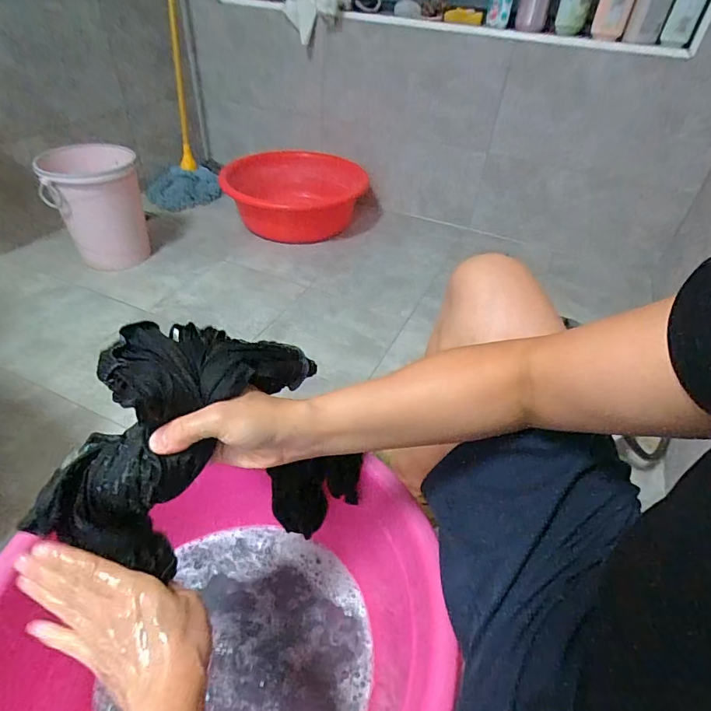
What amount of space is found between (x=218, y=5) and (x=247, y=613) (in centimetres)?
178.3

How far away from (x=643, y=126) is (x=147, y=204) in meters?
1.554

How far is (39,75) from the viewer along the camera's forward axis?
137.4cm

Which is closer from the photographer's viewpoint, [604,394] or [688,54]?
[604,394]

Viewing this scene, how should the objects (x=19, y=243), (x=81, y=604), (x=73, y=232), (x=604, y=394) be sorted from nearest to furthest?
(x=604, y=394), (x=81, y=604), (x=73, y=232), (x=19, y=243)

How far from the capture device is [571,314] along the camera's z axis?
139.6 cm

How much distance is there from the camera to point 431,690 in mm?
410

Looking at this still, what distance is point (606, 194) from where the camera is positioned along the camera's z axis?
1314 mm

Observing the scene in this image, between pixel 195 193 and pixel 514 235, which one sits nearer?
pixel 514 235

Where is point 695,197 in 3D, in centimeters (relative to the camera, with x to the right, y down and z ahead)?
(95.0, -44.0, 124.0)

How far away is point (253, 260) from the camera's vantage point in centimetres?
133.4

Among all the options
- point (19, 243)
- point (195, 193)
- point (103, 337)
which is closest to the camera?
point (103, 337)

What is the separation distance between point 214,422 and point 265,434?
0.040m

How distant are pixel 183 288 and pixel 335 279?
16.54 inches

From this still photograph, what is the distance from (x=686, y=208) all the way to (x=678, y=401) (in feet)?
4.377

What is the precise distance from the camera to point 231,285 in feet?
4.077

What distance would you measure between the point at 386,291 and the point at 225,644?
93.2cm

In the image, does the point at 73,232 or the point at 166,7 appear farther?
the point at 166,7

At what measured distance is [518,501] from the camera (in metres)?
0.396

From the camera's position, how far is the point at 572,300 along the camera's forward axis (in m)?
1.388

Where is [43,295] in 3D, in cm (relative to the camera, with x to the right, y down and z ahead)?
(-81.4, -15.7, 115.7)

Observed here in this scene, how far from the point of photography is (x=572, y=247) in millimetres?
1377

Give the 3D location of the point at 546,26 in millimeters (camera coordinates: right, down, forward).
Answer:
(539, -928, 1254)
